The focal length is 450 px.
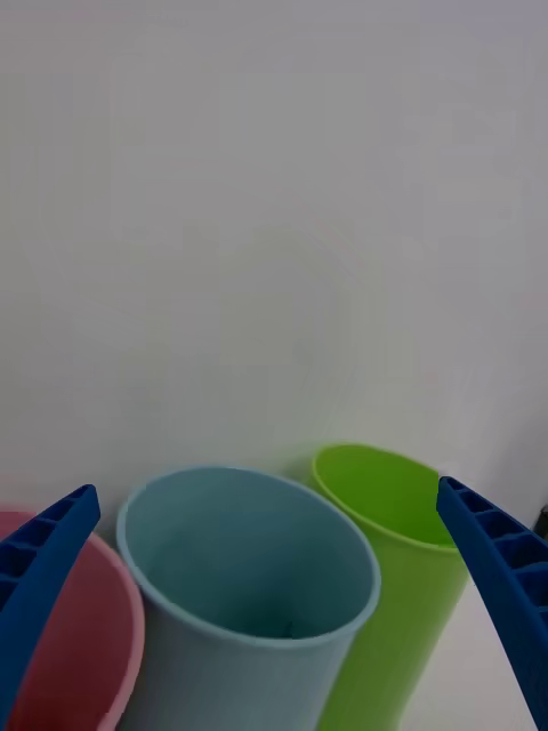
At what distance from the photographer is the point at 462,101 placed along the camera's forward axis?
39.5 centimetres

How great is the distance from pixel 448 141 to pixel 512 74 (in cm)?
10.2

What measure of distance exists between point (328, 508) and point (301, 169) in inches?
9.77

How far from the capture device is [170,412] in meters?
0.322

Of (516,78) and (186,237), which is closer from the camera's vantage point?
(186,237)

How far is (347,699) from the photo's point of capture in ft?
1.195

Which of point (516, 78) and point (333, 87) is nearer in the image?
point (333, 87)

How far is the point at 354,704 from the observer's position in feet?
1.199

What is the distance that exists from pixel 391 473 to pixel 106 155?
393 millimetres

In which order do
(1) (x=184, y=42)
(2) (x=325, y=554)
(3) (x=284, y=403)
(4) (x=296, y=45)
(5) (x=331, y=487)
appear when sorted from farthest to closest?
(5) (x=331, y=487) > (3) (x=284, y=403) > (2) (x=325, y=554) > (4) (x=296, y=45) > (1) (x=184, y=42)

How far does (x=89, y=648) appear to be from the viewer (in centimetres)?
23.3

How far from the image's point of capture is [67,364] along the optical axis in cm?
26.2

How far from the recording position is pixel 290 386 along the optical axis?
1.282ft

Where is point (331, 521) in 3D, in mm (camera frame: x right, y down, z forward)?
(44, 115, 334)

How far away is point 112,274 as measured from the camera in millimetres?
258

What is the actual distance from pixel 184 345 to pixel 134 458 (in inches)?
3.48

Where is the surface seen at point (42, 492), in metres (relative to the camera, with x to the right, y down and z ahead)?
(-0.146, 0.079, 0.283)

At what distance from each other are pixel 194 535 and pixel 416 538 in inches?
9.81

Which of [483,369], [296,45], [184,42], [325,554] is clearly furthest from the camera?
[483,369]

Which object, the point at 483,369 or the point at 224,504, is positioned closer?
the point at 224,504

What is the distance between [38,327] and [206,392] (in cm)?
12.7

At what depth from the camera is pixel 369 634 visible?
34.8 cm

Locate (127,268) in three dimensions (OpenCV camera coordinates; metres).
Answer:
(-0.085, -0.058, 0.263)
